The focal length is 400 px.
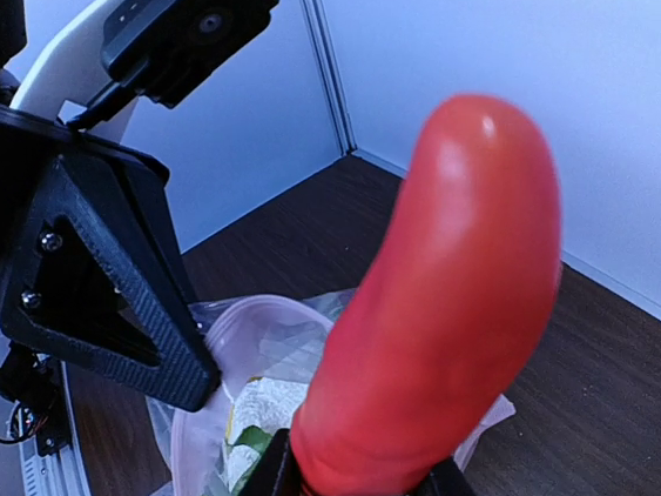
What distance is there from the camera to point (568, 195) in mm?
469

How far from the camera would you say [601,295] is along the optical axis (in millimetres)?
438

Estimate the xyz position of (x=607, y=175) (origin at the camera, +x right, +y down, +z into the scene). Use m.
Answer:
(0.339, -0.086, 0.401)

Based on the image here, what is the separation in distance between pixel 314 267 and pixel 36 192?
20.75 inches

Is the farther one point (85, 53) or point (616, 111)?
point (616, 111)

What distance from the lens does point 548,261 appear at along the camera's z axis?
1.69 inches

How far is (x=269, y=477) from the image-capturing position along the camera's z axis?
70mm

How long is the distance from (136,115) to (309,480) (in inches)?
27.04

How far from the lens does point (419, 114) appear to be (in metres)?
0.645

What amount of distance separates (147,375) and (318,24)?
77.8 cm

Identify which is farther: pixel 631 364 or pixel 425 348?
pixel 631 364

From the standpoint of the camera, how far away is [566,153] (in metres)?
0.439

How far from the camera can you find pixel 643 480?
0.264 m

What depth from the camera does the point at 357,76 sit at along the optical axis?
734 mm

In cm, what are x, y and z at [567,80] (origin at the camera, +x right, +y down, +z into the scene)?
(27.9, -19.7, 38.3)

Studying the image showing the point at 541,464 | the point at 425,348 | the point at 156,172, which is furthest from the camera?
the point at 541,464

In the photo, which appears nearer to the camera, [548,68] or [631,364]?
[631,364]

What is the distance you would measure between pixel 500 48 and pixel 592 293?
34.4cm

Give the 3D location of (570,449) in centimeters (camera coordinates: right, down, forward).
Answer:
(24.0, 20.9, 32.0)

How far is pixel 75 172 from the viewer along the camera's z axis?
9.5 cm

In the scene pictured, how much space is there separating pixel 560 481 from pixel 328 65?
79.8 centimetres

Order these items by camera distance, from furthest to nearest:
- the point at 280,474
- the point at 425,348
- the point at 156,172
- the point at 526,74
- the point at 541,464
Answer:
the point at 526,74 → the point at 541,464 → the point at 156,172 → the point at 280,474 → the point at 425,348

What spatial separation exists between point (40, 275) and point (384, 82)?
68.1 cm
